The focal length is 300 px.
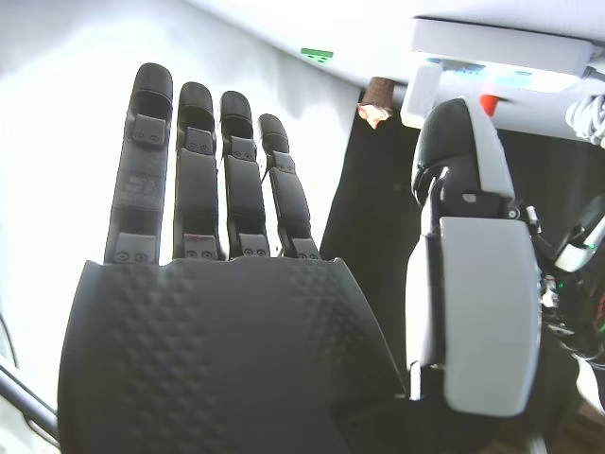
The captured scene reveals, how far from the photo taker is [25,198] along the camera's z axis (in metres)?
0.327

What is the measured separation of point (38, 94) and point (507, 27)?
0.476m

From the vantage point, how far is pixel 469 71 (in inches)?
11.49

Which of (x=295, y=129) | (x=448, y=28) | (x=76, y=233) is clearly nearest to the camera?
(x=448, y=28)

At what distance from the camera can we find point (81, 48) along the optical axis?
32.0cm

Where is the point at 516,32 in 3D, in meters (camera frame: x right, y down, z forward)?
(0.189, -0.187, 0.251)

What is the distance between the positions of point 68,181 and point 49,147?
42 millimetres

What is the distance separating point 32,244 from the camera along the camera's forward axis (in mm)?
342

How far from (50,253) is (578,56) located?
0.587m

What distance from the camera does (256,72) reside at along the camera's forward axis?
1.572 feet

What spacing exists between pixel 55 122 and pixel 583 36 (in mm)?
529

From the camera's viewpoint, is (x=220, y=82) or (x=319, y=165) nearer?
(x=220, y=82)

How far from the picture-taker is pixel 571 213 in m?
0.656

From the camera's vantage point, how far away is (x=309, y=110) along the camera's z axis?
0.585m

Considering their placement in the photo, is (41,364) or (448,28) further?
(41,364)

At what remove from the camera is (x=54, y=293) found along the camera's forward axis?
36.9cm

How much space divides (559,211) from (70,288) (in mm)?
949

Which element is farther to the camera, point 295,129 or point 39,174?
point 295,129

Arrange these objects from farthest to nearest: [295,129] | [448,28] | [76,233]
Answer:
[295,129] > [76,233] > [448,28]

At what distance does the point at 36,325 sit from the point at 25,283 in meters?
0.059

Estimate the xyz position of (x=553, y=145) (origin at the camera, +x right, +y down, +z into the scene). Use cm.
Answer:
(57.4, -22.7, 66.1)

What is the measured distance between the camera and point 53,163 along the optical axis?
33.5 cm

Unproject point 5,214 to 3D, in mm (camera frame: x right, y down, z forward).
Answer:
(-335, -33, 318)
